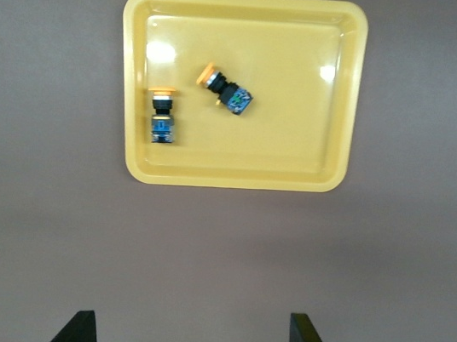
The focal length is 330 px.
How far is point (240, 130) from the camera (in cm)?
50.9
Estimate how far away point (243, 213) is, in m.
0.542
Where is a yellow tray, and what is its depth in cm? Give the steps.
Location: (292, 50)
Edges: (124, 85), (357, 97)
Apparent span = sqrt((357 - 124)**2 + (97 - 85)**2) = 233 px
Real span ~ 33.6 cm
Depth = focal length * real span / apparent span = 330 * 33.6 / 233 = 47.6 cm
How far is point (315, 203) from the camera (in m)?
0.538
